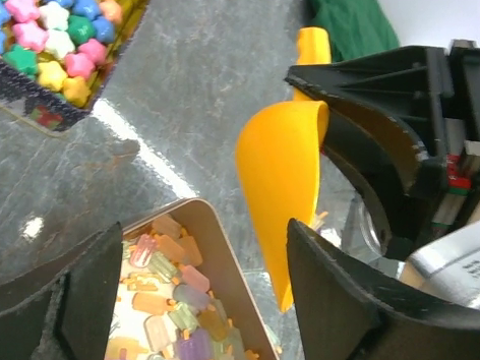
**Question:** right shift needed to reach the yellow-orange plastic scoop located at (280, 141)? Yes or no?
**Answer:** yes

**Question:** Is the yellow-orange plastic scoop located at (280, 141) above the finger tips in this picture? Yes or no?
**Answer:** yes

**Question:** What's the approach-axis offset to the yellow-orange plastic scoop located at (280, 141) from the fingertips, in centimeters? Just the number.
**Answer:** 5.1

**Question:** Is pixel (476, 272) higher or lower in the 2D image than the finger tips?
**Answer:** lower

